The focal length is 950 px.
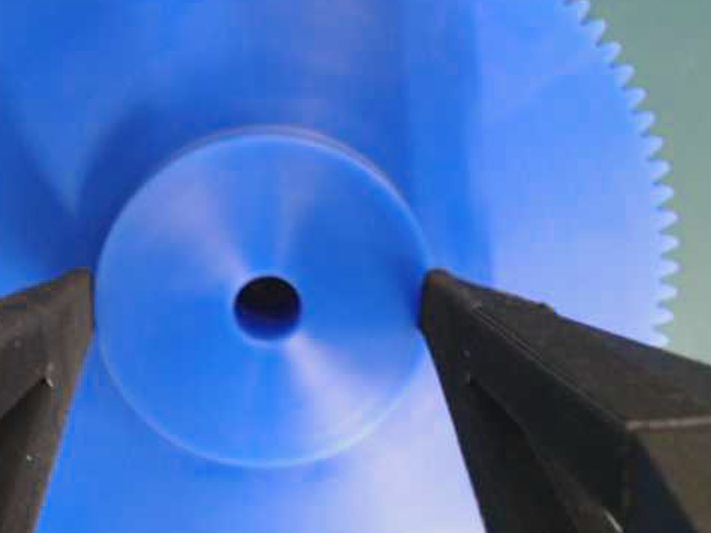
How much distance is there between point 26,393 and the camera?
0.445ft

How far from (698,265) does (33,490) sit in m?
0.128

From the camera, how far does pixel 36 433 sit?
0.138 meters

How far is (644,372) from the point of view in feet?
0.353

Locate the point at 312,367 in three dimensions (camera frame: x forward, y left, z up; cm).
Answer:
(17.1, 0.8, -1.8)

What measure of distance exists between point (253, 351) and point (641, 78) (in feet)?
0.279

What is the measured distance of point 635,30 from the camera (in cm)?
17.1

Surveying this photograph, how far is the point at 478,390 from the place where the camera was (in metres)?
0.139

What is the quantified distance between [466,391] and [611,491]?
5.1cm

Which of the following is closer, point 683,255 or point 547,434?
point 547,434

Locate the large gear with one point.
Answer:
(286,74)

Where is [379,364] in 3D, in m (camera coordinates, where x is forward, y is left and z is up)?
(0.172, -0.004, -0.018)

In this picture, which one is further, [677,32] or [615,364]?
[677,32]

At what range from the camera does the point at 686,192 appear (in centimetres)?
18.1

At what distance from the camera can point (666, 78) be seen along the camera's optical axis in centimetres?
17.4

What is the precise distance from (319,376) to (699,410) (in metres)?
0.085

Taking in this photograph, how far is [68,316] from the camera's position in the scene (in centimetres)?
14.9
